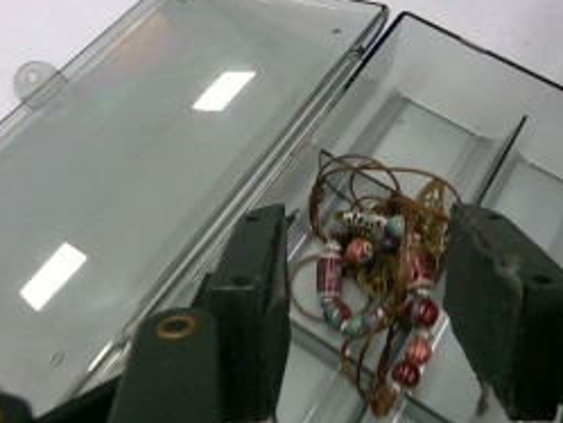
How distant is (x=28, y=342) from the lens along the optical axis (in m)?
0.19

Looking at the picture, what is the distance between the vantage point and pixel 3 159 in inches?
8.65

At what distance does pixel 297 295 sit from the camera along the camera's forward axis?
0.19m

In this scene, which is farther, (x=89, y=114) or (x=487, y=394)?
(x=89, y=114)

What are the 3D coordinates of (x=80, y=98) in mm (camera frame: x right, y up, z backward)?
(-91, 52, -233)

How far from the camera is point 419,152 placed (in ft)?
0.69

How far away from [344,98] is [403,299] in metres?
0.08

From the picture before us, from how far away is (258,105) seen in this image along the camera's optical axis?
22.9 centimetres

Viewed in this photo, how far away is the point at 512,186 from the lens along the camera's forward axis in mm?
200

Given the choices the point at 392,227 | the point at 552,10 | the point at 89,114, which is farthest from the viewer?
the point at 552,10

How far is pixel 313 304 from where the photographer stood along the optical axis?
7.26 inches

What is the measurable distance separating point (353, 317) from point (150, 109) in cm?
13.3

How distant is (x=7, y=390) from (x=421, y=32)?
19.8 centimetres

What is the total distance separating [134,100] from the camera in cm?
23.2

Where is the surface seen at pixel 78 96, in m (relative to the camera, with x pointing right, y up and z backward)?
(-0.092, 0.053, -0.234)

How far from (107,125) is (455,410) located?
185 mm

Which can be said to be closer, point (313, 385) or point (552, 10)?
point (313, 385)

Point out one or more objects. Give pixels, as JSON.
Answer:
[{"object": "beaded bracelet", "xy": [371, 277]}]
